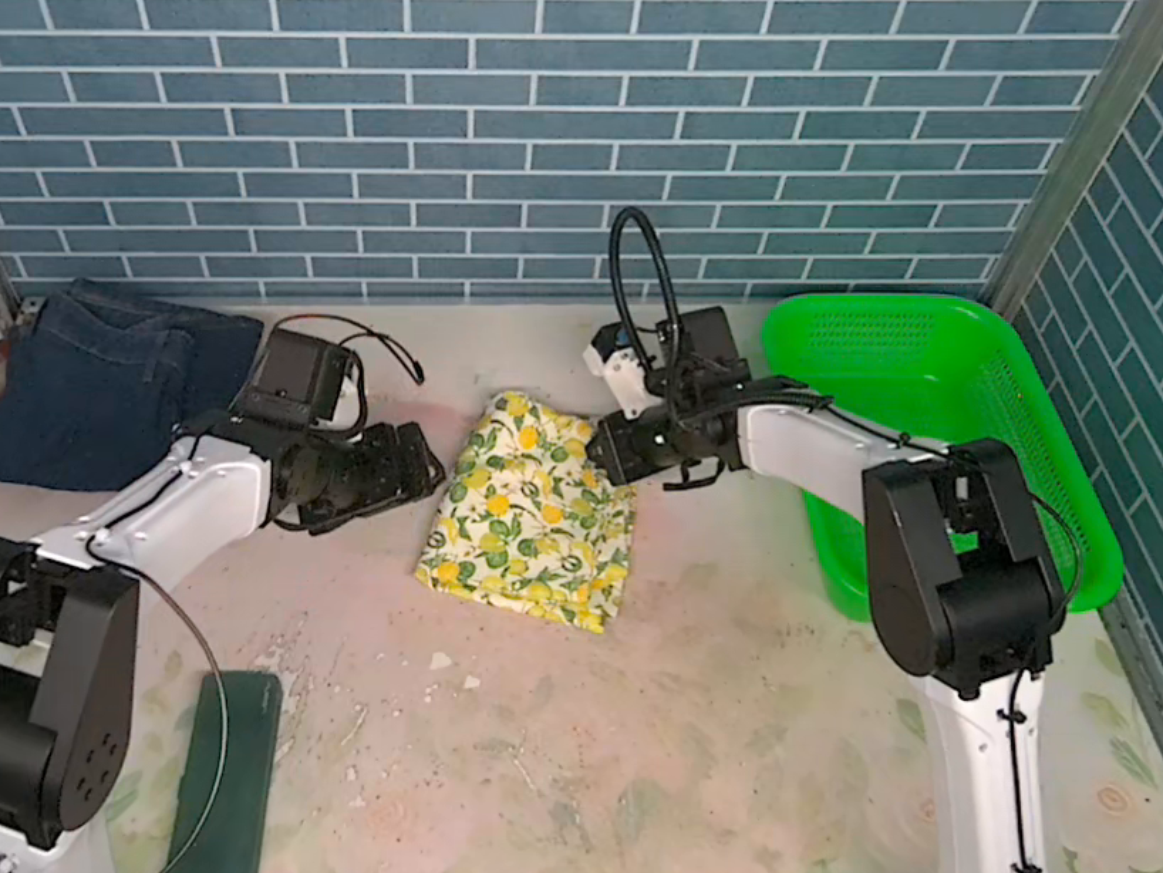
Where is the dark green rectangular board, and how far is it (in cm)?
(215, 869), 81.1 cm
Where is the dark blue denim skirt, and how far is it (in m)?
(91, 378), 1.087 m
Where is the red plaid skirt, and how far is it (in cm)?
(4, 350), 112.3 cm
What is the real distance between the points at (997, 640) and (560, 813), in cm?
39.4
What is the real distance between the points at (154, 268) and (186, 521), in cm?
71.4
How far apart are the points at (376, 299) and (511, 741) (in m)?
0.60
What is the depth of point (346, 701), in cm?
92.7
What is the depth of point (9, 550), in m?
0.52
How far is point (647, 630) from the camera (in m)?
0.98
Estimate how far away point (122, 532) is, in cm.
55.8
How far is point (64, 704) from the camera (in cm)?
49.0
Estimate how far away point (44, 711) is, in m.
0.49
